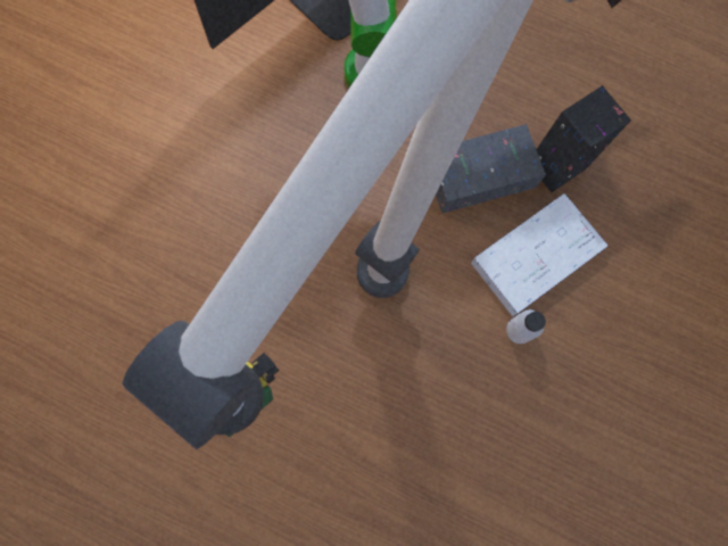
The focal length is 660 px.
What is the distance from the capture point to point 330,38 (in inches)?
47.53

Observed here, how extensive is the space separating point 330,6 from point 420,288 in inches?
21.75

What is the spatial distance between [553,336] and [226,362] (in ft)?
2.459

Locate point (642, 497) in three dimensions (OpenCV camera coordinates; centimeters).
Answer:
(43.8, 35.4, 103.8)

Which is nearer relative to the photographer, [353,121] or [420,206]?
[353,121]

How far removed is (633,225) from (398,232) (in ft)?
1.671

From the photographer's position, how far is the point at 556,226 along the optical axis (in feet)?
3.618

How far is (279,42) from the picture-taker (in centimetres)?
120.8

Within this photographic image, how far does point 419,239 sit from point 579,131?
31.1cm

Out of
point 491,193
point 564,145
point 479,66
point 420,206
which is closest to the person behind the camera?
point 479,66

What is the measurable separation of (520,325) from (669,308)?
287mm

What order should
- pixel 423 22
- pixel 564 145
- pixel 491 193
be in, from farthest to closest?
pixel 491 193
pixel 564 145
pixel 423 22

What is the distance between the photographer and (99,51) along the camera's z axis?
1.193 metres

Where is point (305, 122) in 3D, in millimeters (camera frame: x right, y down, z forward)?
(-104, -268, 1172)

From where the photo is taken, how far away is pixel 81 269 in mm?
1098

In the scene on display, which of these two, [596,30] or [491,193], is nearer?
[491,193]

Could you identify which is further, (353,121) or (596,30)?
(596,30)

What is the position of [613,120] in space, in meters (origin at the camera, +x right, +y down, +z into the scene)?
(0.371, -0.227, 0.979)

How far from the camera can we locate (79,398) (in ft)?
3.439

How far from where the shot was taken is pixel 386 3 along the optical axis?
98.6 centimetres

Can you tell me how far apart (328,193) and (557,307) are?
30.10 inches

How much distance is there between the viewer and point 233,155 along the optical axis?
115.3 cm

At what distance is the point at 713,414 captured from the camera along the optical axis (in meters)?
1.072
